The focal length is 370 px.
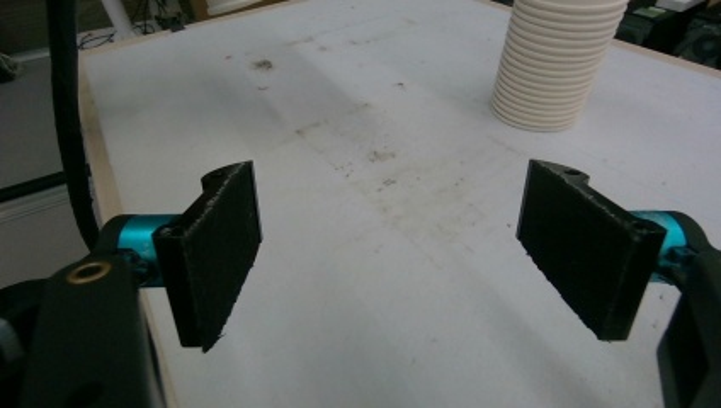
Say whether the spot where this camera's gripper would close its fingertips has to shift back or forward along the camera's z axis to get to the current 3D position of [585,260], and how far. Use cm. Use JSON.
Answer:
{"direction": "back", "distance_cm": 3.3}

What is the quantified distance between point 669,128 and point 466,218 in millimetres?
201

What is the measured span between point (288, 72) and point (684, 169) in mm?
350

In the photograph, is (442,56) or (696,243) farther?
(442,56)

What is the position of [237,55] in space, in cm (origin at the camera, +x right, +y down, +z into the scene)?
(-14.3, -17.2, 42.7)

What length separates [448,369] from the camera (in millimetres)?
167

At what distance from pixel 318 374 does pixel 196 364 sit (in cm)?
5.9

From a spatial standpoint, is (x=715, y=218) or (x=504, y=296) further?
(x=715, y=218)

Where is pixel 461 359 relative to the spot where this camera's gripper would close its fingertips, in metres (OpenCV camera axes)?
(0.038, 0.066, 0.058)

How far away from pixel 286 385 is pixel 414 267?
0.089 m

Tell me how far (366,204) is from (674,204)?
196 millimetres

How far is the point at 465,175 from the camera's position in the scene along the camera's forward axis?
26.1 cm

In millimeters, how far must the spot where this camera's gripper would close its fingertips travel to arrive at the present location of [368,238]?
112

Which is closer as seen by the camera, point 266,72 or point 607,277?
point 607,277

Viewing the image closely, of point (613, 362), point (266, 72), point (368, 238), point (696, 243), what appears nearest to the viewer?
point (696, 243)

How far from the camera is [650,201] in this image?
0.236 metres

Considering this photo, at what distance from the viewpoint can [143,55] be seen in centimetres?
43.8

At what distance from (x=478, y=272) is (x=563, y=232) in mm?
120

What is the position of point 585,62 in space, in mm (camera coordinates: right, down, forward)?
(158, -99, 258)

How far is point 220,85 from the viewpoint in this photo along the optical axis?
0.375 metres

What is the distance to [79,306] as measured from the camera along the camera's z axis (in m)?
0.058

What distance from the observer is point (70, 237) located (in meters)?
1.104

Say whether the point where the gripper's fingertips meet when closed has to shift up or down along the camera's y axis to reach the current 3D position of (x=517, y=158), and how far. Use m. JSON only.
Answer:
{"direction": "up", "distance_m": 0.039}

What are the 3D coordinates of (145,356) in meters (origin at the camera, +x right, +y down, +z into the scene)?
(-0.029, 0.021, 0.050)

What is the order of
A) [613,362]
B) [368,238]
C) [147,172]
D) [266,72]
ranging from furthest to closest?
[266,72]
[147,172]
[368,238]
[613,362]

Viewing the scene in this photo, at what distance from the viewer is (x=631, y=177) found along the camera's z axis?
0.253 metres

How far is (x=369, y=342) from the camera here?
0.178 m
